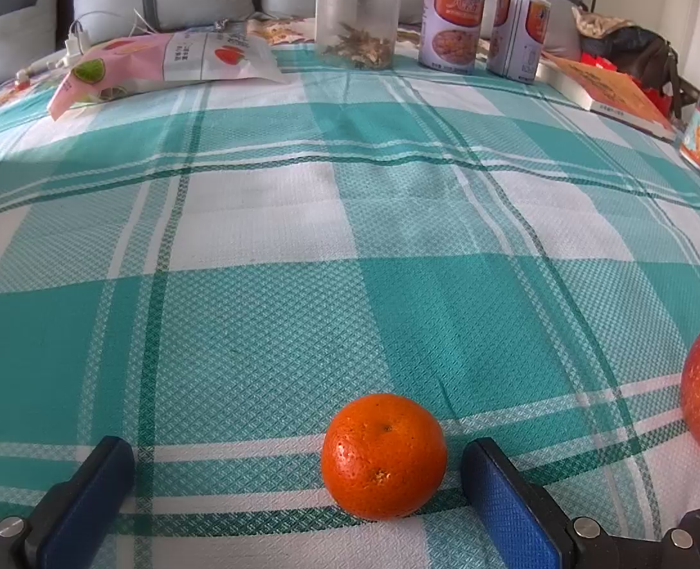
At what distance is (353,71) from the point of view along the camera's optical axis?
0.341 meters

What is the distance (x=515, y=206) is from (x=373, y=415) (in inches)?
6.23

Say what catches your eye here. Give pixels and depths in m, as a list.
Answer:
- teal checked bedspread (233,317): 0.134 m
- orange (383,454): 0.085 m

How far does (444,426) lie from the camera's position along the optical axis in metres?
0.114

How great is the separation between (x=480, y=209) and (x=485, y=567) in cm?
16.1

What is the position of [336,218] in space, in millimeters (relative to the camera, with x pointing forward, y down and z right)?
(177, -30, -6)

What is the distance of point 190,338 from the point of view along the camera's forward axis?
0.127m

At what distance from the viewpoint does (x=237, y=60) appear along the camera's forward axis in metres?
0.290

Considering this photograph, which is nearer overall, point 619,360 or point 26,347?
point 26,347

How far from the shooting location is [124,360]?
0.385ft

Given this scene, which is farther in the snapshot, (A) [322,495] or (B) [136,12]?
(B) [136,12]

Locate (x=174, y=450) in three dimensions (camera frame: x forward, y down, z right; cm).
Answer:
(10.0, 4.8, -5.0)

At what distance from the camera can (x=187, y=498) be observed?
9.1cm

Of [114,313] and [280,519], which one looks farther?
[114,313]

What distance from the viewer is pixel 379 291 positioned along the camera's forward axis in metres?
0.149

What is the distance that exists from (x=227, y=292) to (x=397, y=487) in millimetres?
93

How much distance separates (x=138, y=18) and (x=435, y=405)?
118.3 centimetres

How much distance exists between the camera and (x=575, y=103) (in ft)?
1.303
